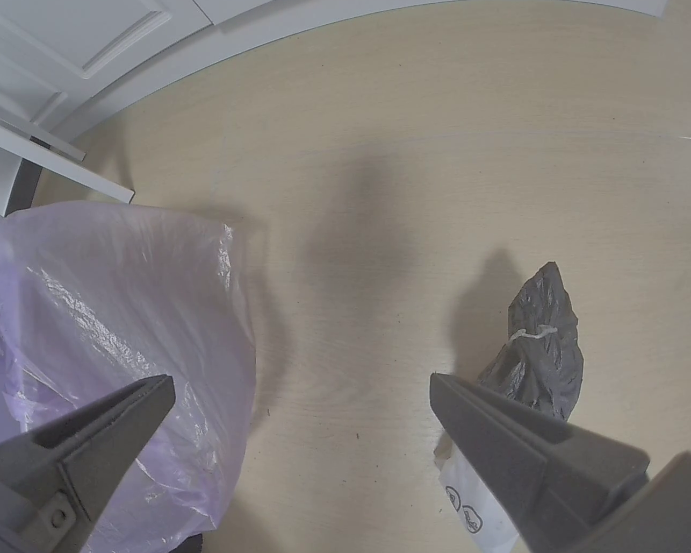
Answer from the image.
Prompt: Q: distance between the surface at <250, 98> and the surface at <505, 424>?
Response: 48.2cm

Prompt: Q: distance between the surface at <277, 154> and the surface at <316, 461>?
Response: 37.4cm

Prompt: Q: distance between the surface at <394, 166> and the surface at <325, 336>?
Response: 20.0cm

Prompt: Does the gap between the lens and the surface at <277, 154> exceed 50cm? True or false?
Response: false

